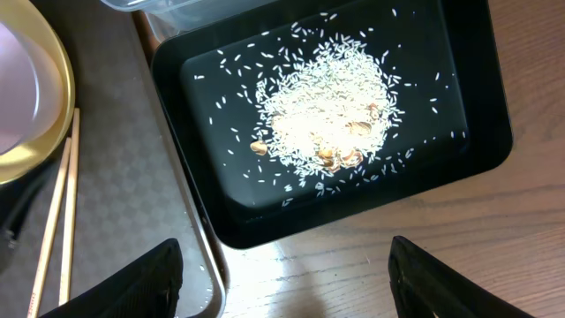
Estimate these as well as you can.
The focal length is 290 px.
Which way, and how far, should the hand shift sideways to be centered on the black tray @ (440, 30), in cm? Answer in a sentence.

With respect to the gripper tips, the lateral displacement of the black tray @ (440, 30) is 14.8 cm right.

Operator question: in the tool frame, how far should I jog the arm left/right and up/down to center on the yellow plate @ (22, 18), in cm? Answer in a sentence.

Aligning the claw with the yellow plate @ (22, 18) in the gripper's frame takes 21.3 cm left and 7.8 cm up.

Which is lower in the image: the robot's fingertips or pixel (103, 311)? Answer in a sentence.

Pixel (103, 311) is lower in the image.

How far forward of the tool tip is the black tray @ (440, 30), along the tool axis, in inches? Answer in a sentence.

In the pointing direction, the distance still to close between the jaws and the black tray @ (440, 30) is 8.6 in.

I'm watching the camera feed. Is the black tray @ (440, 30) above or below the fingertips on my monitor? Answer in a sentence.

In the photo, the black tray @ (440, 30) is above the fingertips.

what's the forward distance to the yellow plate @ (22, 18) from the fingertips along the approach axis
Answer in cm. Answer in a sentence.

The fingertips would draw level with the yellow plate @ (22, 18) after a forward move of 18.8 cm.

